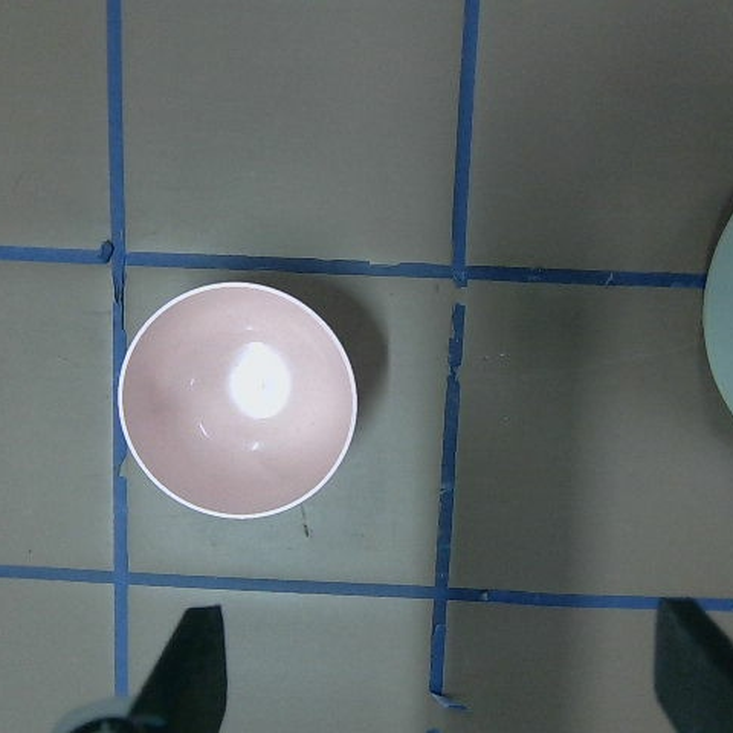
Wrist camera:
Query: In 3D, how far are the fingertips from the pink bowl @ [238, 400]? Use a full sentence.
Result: Right now, the pink bowl @ [238, 400] is 367mm from the gripper tips.
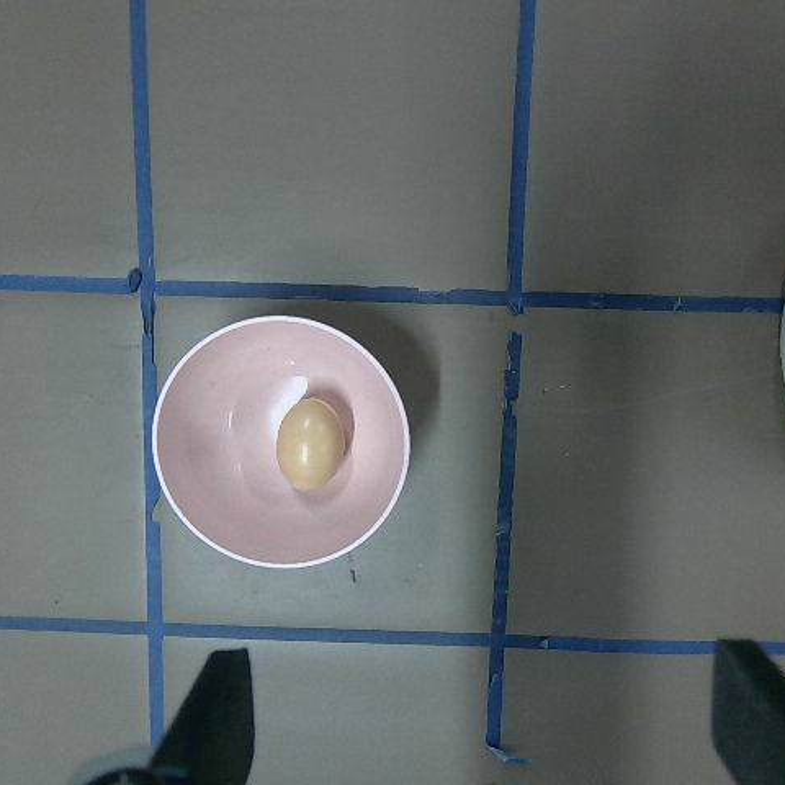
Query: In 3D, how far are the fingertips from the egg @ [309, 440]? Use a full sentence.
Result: Right now, the egg @ [309, 440] is 322mm from the gripper tips.
